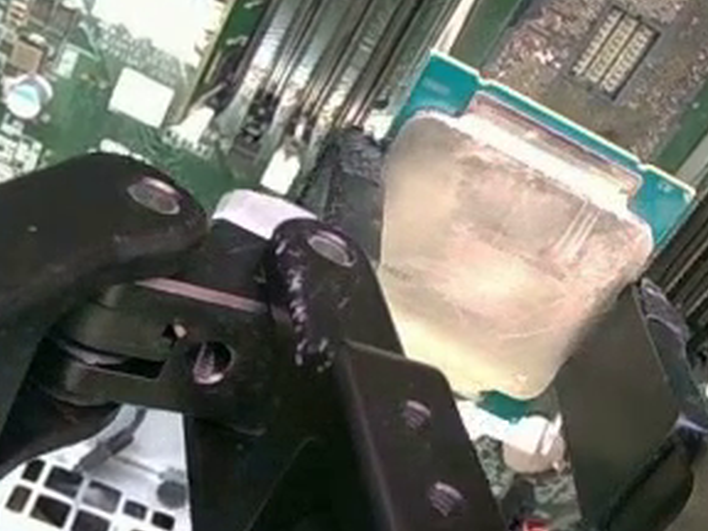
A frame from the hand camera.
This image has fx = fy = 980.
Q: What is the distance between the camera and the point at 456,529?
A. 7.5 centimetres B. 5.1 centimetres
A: A.
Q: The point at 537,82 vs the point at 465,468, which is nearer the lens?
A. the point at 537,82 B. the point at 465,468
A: B.
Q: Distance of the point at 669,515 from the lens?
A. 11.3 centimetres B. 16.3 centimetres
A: A.
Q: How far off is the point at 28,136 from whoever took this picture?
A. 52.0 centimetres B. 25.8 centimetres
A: B.
